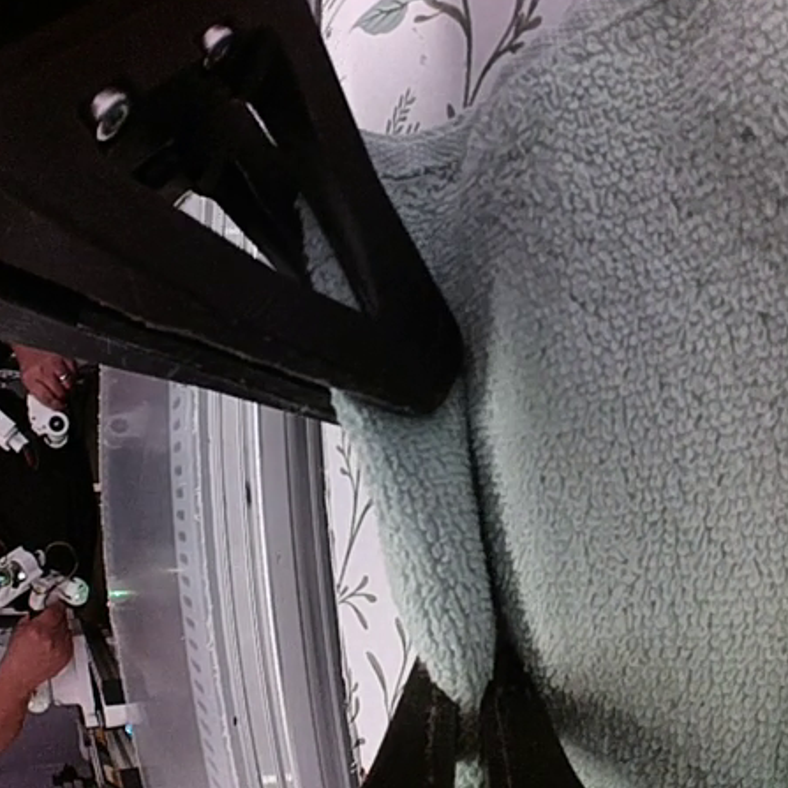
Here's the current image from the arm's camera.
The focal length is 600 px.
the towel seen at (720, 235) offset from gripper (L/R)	28 mm to the right
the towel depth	63 mm
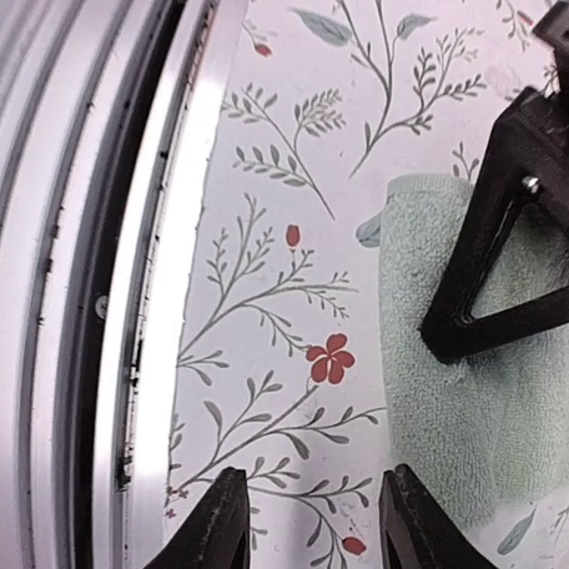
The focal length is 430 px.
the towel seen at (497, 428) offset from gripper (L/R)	76 mm to the right
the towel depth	154 mm
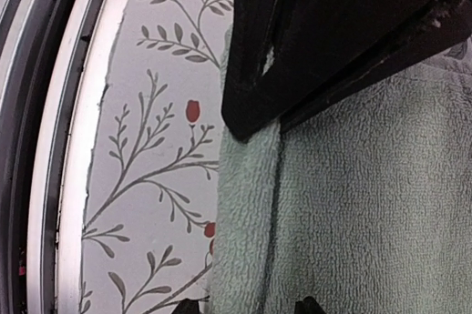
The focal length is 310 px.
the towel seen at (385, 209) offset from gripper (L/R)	55 mm to the right
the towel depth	112 mm
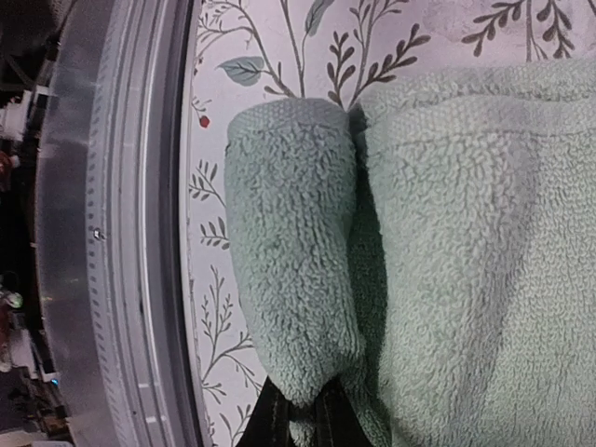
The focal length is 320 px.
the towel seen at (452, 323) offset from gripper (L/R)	29 mm to the right
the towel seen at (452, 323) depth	57 mm
